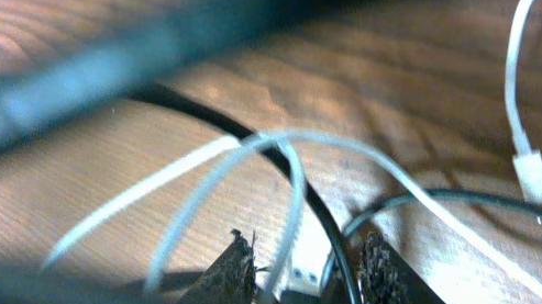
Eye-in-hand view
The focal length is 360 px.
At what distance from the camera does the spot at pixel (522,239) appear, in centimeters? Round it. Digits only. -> 13
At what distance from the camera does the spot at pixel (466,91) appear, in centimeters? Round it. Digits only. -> 14
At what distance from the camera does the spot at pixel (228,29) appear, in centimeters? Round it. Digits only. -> 20
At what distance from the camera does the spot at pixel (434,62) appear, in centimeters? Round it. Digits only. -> 14
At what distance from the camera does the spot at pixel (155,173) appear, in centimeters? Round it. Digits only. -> 23
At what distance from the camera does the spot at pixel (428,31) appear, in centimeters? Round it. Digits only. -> 14
